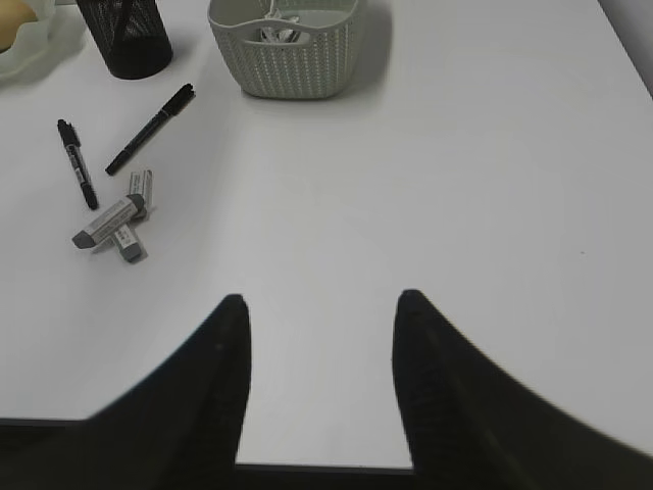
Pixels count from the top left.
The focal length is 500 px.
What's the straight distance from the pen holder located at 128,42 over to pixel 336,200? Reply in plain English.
The distance separating the pen holder located at 128,42 and pixel 336,200 is roughly 307 mm.

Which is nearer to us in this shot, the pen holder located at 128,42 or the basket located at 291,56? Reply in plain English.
Between the pen holder located at 128,42 and the basket located at 291,56, the lens is nearest to the basket.

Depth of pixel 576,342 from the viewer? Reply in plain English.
The camera's distance to pixel 576,342 comes out to 352 mm.

